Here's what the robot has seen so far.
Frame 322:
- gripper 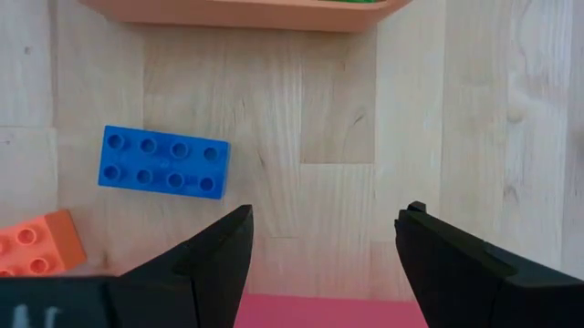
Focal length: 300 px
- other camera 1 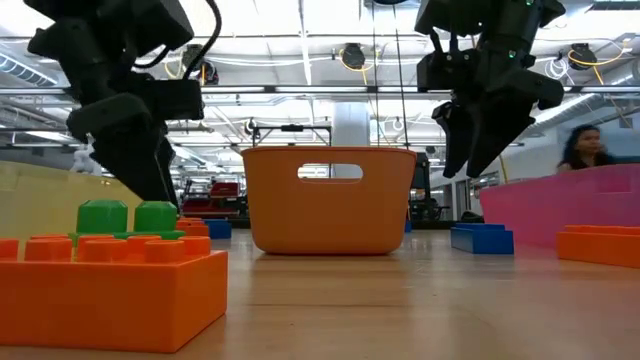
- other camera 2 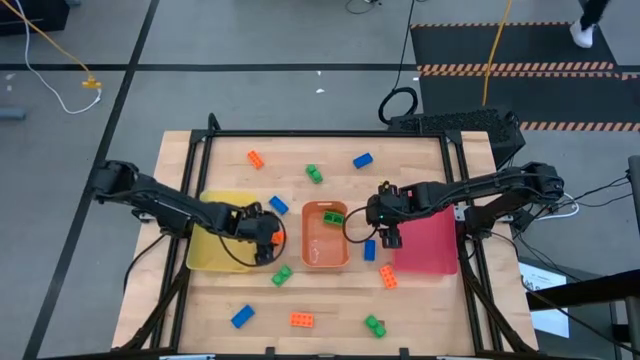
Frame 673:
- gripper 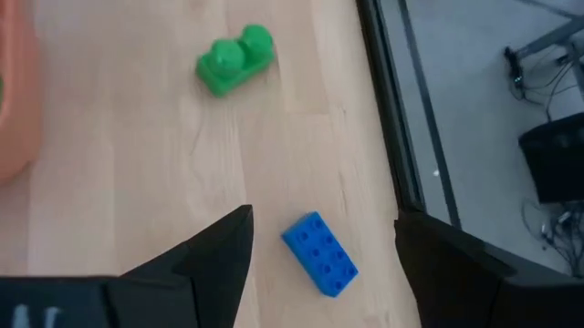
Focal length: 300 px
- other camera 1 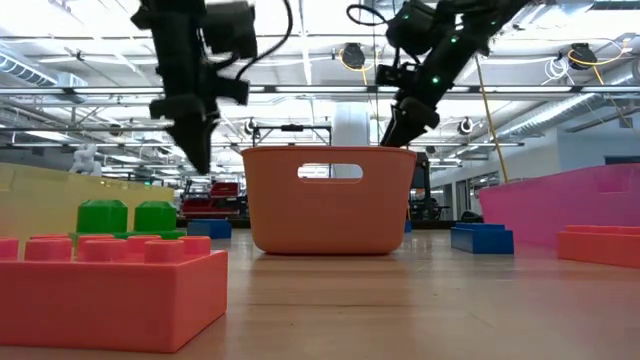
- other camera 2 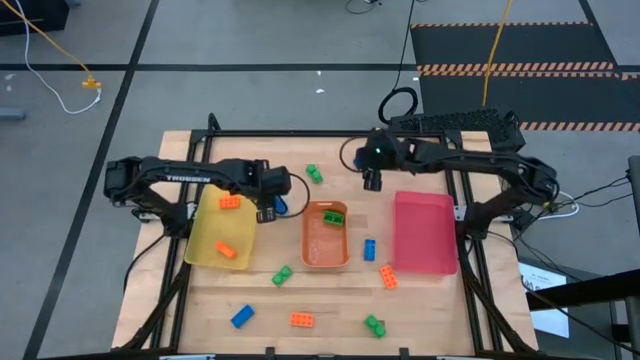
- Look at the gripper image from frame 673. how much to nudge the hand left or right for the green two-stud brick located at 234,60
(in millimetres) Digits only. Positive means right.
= -55
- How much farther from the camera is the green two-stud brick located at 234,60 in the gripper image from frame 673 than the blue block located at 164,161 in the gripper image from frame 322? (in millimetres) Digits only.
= 71
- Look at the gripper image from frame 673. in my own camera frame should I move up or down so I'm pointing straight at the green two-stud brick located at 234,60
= up
